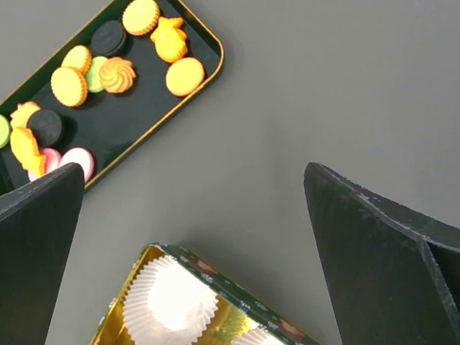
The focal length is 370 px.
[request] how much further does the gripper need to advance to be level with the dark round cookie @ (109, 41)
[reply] ~280 mm.
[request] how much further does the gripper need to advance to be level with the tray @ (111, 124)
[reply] ~186 mm.
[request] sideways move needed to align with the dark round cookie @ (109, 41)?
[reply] Left by 108 mm.
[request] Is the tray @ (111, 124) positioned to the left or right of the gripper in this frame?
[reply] Left.
